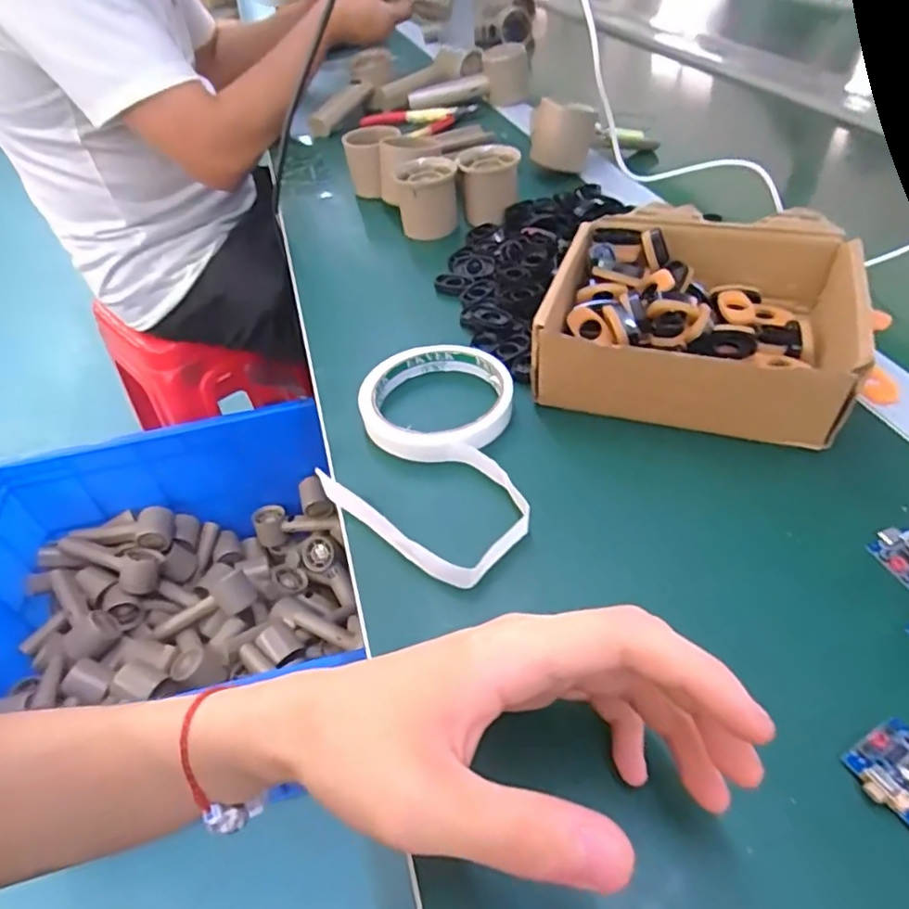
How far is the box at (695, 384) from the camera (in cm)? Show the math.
Edge pixels: (532, 327), (872, 327)
Real size: about 20.5 cm
Size in pixels = 872 - 532 = 340 px
Focal length: about 610 px
Distance = focal length * real size / size in pixels = 610 * 20.5 / 340 = 36.8 cm
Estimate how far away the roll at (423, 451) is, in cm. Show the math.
Edge pixels: (456, 344), (456, 588)
Real size: about 13.7 cm
Size in pixels = 588 - 344 = 244 px
Distance = focal length * real size / size in pixels = 610 * 13.7 / 244 = 34.2 cm
